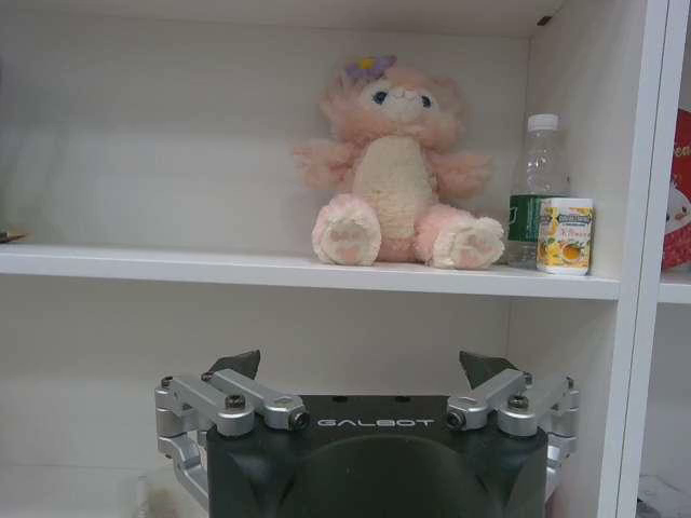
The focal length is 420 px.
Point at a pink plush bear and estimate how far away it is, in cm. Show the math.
Pixel: (392, 116)
Edges: (311, 186), (471, 154)
Apparent span = sqrt((471 - 311)^2 + (186 - 154)^2) = 163 px
True span: about 20.2 cm
Distance from the camera = focal length * true span / apparent span = 420 * 20.2 / 163 = 52.0 cm
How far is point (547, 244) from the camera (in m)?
0.446
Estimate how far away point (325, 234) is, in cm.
41.8
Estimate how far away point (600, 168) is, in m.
0.432
